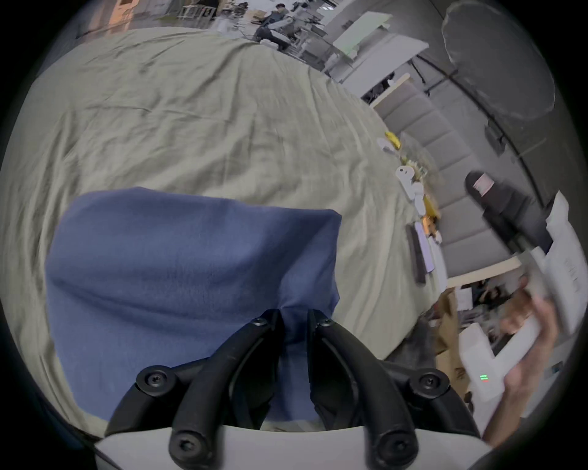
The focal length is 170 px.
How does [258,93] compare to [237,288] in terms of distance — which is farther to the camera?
[258,93]

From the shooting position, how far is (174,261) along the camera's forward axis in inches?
4.06

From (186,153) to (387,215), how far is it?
0.37 metres

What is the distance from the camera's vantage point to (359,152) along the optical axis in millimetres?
385

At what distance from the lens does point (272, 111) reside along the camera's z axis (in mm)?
250

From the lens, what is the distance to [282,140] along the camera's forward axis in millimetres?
234

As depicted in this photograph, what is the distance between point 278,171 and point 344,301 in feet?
0.59

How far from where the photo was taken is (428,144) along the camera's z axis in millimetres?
616

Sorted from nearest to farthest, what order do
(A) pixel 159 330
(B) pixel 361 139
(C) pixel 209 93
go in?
(A) pixel 159 330, (C) pixel 209 93, (B) pixel 361 139

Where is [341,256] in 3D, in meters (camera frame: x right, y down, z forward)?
(0.061, 0.027, 0.220)

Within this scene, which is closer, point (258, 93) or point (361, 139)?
point (258, 93)

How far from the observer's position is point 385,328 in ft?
0.74

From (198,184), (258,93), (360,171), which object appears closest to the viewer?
(198,184)

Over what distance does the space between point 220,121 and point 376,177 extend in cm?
36.5

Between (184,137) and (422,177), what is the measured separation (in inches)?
31.25

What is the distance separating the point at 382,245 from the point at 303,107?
13.27 inches

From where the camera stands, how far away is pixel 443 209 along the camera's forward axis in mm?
583

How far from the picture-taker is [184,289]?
0.341 ft

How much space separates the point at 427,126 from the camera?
1.962 feet

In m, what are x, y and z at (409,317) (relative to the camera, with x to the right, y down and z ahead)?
(0.233, 0.166, 0.279)

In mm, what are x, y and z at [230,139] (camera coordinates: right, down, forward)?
(-78, -116, 181)

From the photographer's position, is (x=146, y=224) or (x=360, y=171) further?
(x=360, y=171)
